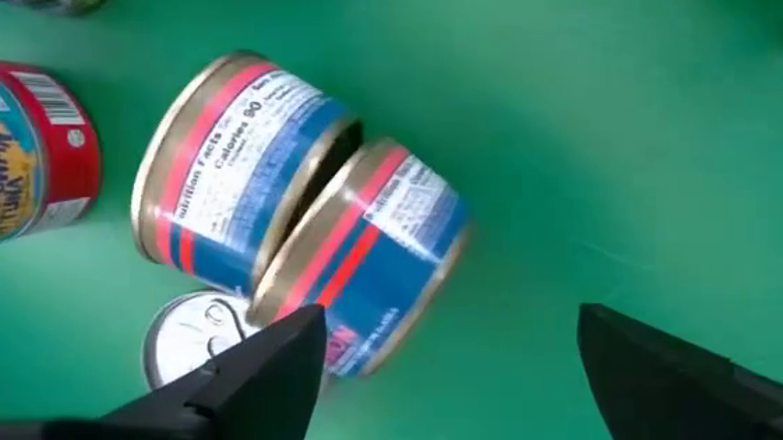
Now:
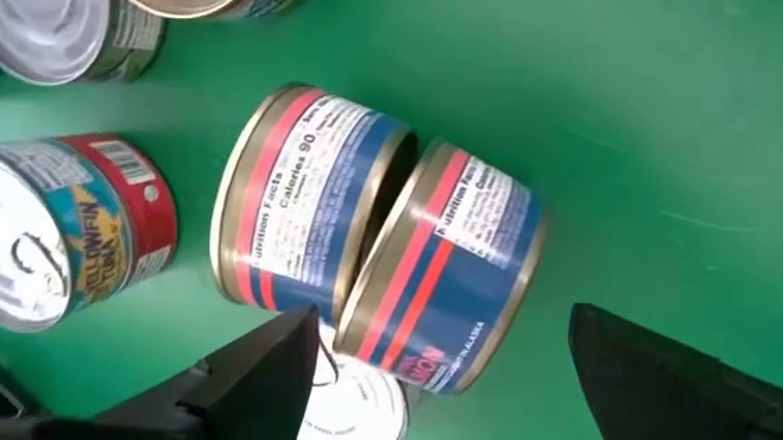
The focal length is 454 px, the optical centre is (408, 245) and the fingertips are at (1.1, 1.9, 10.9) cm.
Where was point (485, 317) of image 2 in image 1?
[399, 305]
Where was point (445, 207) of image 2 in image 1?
[377, 195]
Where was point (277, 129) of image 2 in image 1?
[224, 90]
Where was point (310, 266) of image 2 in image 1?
[235, 230]
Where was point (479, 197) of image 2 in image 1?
[410, 192]
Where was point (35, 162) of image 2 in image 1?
out of view
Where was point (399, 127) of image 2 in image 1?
[347, 114]
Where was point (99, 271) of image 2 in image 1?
out of view
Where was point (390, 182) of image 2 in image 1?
[328, 164]
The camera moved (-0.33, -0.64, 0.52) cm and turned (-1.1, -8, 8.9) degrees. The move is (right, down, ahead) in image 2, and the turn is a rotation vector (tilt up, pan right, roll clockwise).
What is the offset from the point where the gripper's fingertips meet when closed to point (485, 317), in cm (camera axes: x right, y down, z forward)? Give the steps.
Match in image 1: (399, 305)
Lens distortion: small
Without the rotation = (399, 305) rotated by (1.1, 8, -8.9) degrees = (471, 292)
Shift in y = 292 - 317 = -25 px
Pixels from centre = 292 - 245 = 47 px
Depth = (focal length × move down - pixels from centre × move ahead) / shift = (454 × (-0.64) - 47 × 0.52) / (-25) = (-290.56 - 24.44) / (-25) = -315 / (-25) = 12.6 cm
Right of the camera = (x - centre x) × depth / focal length = (485 - 408) × 12.6 / 454 = 2.1 cm
Down from the camera = (y - centre y) × depth / focal length = (317 - 245) × 12.6 / 454 = 2.0 cm
Offset = (right, down, depth) - fingertips = (2.1, 2.0, 12.6) - (1.1, 1.9, 10.9) = (1.0, 0.1, 1.7) cm
Between the fingers? no
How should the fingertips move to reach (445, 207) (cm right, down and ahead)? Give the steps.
Match in image 1: (377, 195)
Lens distortion: small
Without the rotation = (377, 195) rotated by (1.1, 8, -8.9) degrees = (432, 187)
Shift in y = 187 - 207 = -20 px
Pixels from centre = 187 - 245 = -58 px
Depth = (focal length × move down - pixels from centre × move ahead) / shift = (454 × (-0.64) - (-58) × 0.52) / (-20) = (-290.56 - (-30.16)) / (-20) = -260.4 / (-20) = 13.0 cm
Right of the camera = (x - centre x) × depth / focal length = (445 - 408) × 13.0 / 454 = 1.1 cm
Down from the camera = (y - centre y) × depth / focal length = (207 - 245) × 13.0 / 454 = -1.1 cm
Offset = (right, down, depth) - fingertips = (1.1, -1.1, 13.0) - (1.1, 1.9, 10.9) = (0.0, -3.0, 2.1) cm
Between the fingers? no
